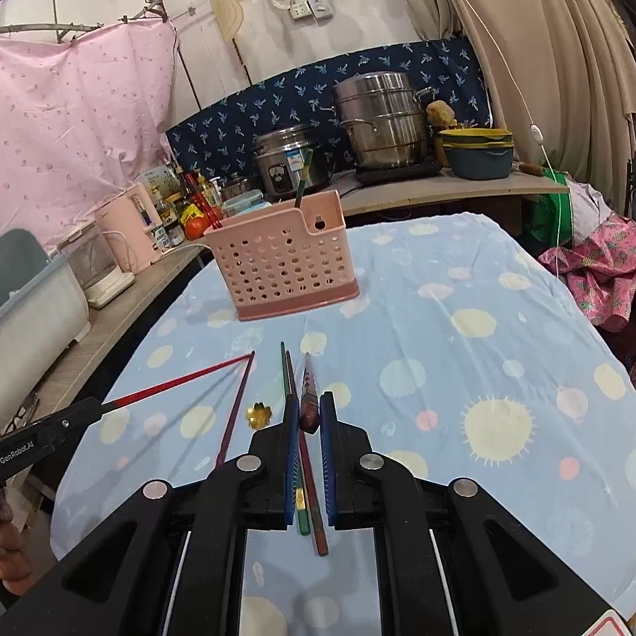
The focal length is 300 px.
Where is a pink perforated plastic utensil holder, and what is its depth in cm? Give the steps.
Location: (291, 262)
Edge pixels: (221, 274), (347, 241)
Size in the image = sqrt((347 - 221)^2 + (274 - 241)^2) = 130 px
Real size: about 18.1 cm
Distance = focal length * real size / size in the image = 300 * 18.1 / 130 = 41.8 cm
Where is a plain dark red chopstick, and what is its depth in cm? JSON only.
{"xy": [234, 416], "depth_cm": 30.7}
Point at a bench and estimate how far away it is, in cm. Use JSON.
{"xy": [480, 352], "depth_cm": 27.5}
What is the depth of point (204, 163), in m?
1.24
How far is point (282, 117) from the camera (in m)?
1.05
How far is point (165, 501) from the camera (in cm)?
6.0
